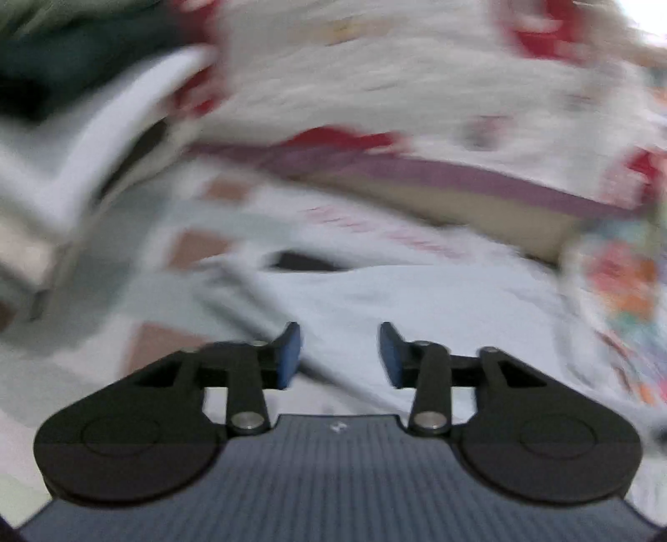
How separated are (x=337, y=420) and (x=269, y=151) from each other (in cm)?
46.2

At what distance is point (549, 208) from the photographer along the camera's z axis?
0.508m

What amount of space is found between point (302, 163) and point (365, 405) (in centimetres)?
37.3

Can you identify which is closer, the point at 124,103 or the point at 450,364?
the point at 450,364

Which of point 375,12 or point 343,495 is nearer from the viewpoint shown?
point 343,495

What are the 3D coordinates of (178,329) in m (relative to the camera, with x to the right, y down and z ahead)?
(-0.132, 0.058, 0.233)

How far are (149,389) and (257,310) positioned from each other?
0.207 meters

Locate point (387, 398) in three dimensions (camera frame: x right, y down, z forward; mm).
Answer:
(43, 113, 232)

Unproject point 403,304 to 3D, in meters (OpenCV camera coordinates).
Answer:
(0.075, 0.048, 0.329)

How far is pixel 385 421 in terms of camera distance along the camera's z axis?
6.1cm

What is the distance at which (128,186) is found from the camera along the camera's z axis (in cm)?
33.0

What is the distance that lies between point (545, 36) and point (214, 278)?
592mm

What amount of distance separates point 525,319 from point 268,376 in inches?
16.93

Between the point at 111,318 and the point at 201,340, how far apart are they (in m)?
0.085

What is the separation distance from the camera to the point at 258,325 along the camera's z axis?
0.256 meters

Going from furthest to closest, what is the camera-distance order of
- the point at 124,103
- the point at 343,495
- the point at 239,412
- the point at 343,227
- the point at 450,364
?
the point at 343,227
the point at 124,103
the point at 450,364
the point at 239,412
the point at 343,495

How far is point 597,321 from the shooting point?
496mm

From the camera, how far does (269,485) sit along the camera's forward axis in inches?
1.66

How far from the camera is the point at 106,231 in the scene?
27.0cm

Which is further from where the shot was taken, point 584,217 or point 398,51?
point 584,217

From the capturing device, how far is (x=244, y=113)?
415 millimetres

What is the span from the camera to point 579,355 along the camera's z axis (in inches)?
14.08

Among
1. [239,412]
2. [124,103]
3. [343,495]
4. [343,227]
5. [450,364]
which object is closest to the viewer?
[343,495]
